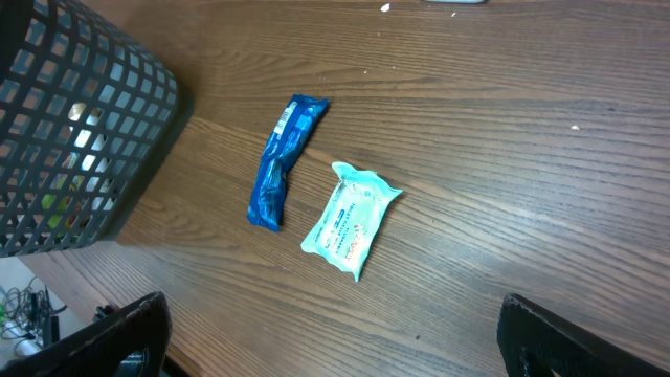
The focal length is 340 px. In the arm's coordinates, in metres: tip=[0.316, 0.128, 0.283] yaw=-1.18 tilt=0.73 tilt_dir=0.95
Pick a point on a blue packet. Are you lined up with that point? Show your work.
Blue packet: pixel (306, 108)
Spot straight below the gripper: (453, 264)
Offset right in the image ≈ -0.170 m
Offset up in the image ≈ 0.197 m
Image right, in the arm's axes = (cos(yaw), sin(yaw)) = (cos(-1.18), sin(-1.18)) = (0.381, -0.925)
Image up, in the arm's axes = (-sin(yaw), cos(yaw)) = (0.925, 0.381)
Move = offset right × image right + offset up × image up = -0.170 × (0.381, -0.925) + 0.197 × (0.925, 0.381) = (0.117, 0.232) m
Target = tip + move = (0.316, 0.128) + (0.117, 0.232) = (0.433, 0.360) m
Length of the move = √(0.117² + 0.232²) = 0.260 m
Lined up (within 0.02 m)? 0.260 ≥ 0.02, so no
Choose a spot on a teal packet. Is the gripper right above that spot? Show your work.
Teal packet: pixel (340, 237)
Spot straight below the gripper: (453, 264)
Offset right in the image ≈ -0.120 m
Offset up in the image ≈ 0.029 m
Image right, in the arm's axes = (cos(yaw), sin(yaw)) = (cos(-1.18), sin(-1.18)) = (0.381, -0.925)
Image up, in the arm's axes = (-sin(yaw), cos(yaw)) = (0.925, 0.381)
Move = offset right × image right + offset up × image up = -0.120 × (0.381, -0.925) + 0.029 × (0.925, 0.381) = (-0.019, 0.122) m
Target = tip + move = (0.316, 0.128) + (-0.019, 0.122) = (0.297, 0.250) m
Length of the move = √((-0.019)² + 0.122²) = 0.123 m
Lined up (within 0.02 m)? 0.123 ≥ 0.02, so no
